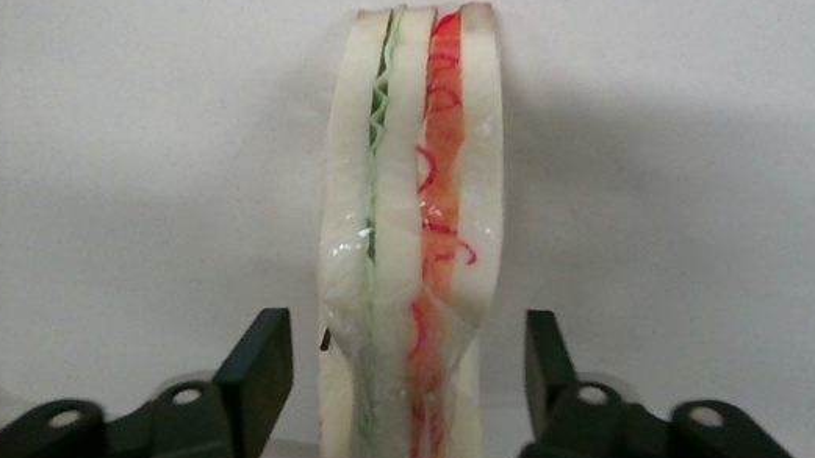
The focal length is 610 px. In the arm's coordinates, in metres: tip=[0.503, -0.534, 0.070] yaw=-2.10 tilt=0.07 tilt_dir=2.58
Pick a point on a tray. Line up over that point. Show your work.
Tray: at (140, 69)
Where the gripper would land: (411, 333)
Gap right in the picture: about -0.098 m
Gap up in the picture: about 0.065 m
Picture right, in the arm's axes = (cos(yaw), sin(yaw)) = (cos(-2.10), sin(-2.10)) = (-0.505, -0.863)
Picture up, in the arm's axes = (-sin(yaw), cos(yaw)) = (0.863, -0.505)
Move = gap right * picture right + gap up * picture up = -0.098 * (-0.505, -0.863) + 0.065 * (0.863, -0.505) = (0.106, 0.052) m
New position = tip + move = (0.503, -0.534) + (0.106, 0.052) = (0.609, -0.482) m
Distance to move = sqrt(0.106^2 + 0.052^2) = 0.118 m
Lined up already (within 0.02 m)? 0.118 >= 0.02, so no
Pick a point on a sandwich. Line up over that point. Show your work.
Sandwich: at (415, 257)
Where the gripper would land: (411, 333)
Gap right in the picture: about 0.001 m
Gap up in the picture: about 0.025 m
Picture right, in the arm's axes = (cos(yaw), sin(yaw)) = (cos(-2.10), sin(-2.10)) = (-0.505, -0.863)
Picture up, in the arm's axes = (-sin(yaw), cos(yaw)) = (0.863, -0.505)
Move = gap right * picture right + gap up * picture up = 0.001 * (-0.505, -0.863) + 0.025 * (0.863, -0.505) = (0.021, -0.013) m
New position = tip + move = (0.503, -0.534) + (0.021, -0.013) = (0.524, -0.547) m
Distance to move = sqrt(0.021^2 + (-0.013)^2) = 0.025 m
Lined up already (within 0.02 m)? 0.025 >= 0.02, so no
